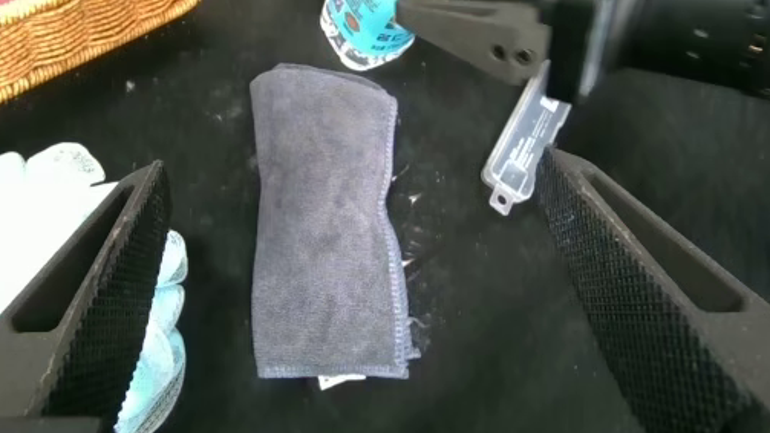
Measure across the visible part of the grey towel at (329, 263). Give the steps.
Real size ≈ 17.3 cm
Endpoints: (315, 68), (338, 373)
Apparent size = √((338 - 315)² + (373 - 68)²) = 306 px
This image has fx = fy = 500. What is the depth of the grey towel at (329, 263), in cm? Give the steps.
Depth = focal length · real size / apparent size = 500 · 17.3 / 306 = 28.3 cm
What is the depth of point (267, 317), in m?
0.264
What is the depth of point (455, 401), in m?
0.291
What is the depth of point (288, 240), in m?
0.271
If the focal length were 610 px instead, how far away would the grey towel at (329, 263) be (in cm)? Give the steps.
Depth = focal length · real size / apparent size = 610 · 17.3 / 306 = 34.5 cm
